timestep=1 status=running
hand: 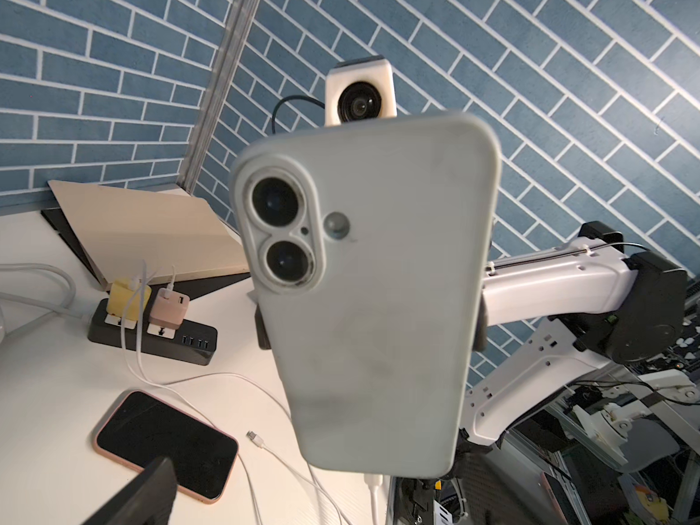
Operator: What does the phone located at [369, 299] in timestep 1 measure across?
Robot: Roughly 76 millimetres.
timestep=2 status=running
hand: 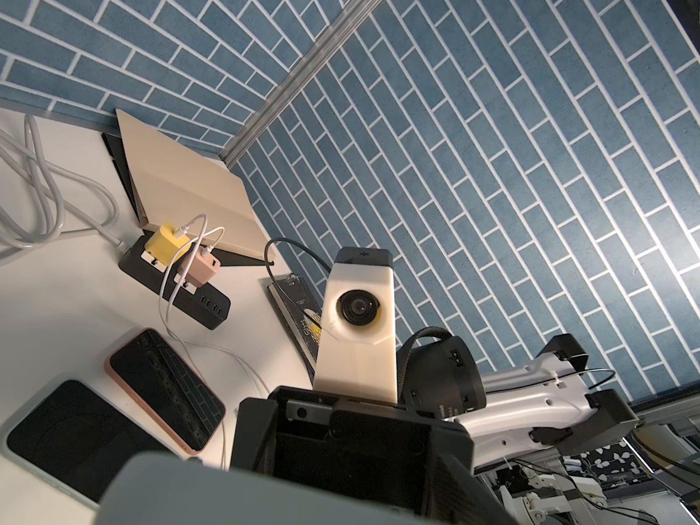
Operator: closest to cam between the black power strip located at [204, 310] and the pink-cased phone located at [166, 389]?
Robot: The pink-cased phone.
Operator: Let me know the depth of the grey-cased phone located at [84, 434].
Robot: Roughly 281 millimetres.
